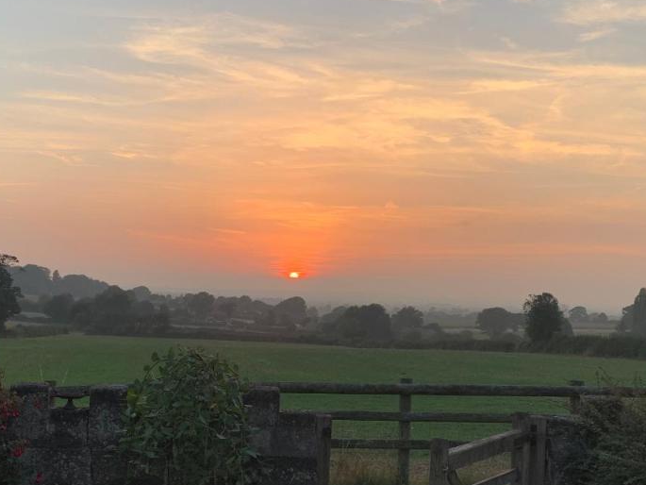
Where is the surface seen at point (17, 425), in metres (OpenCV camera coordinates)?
(-2.06, 1.23, 5.44)

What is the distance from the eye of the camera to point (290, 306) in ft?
168

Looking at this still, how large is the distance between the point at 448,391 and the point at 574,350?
120 feet

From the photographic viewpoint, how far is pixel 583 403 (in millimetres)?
6362

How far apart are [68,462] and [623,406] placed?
4043 mm

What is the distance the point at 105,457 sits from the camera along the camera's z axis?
18.2ft

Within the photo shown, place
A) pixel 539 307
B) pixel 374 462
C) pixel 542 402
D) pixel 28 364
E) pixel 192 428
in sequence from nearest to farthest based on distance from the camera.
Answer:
pixel 192 428 → pixel 374 462 → pixel 542 402 → pixel 28 364 → pixel 539 307

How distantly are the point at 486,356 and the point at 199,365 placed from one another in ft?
126

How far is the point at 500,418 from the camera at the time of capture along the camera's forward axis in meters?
8.62

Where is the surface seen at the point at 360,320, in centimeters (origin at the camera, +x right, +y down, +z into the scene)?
(214, 451, 4774)

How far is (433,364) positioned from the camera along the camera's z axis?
123ft

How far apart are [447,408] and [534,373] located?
10913 mm

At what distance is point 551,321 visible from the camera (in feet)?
150

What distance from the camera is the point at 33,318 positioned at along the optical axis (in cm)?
4646

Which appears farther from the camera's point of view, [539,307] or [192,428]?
[539,307]

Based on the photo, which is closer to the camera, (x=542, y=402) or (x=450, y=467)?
(x=450, y=467)

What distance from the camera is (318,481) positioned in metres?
5.84

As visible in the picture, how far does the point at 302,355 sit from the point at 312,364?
3.82 m

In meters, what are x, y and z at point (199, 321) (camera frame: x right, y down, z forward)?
(-6.91, 4.43, 45.94)

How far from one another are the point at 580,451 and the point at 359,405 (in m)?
18.0

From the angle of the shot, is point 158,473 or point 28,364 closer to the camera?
point 158,473

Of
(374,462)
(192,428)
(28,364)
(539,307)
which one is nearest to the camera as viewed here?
(192,428)

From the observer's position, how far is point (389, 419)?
360 inches
